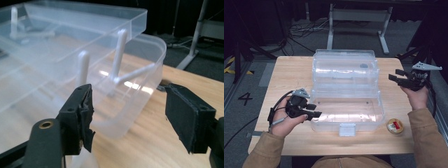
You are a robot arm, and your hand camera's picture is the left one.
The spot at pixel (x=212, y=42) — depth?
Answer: It's roughly 180.4 cm from the lens.
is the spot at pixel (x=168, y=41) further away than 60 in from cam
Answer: yes
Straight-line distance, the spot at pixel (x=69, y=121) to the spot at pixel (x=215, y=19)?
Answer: Somewhere around 193.3 cm.
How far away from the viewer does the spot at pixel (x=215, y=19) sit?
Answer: Roughly 151.8 cm.
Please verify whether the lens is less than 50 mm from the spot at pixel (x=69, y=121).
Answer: no
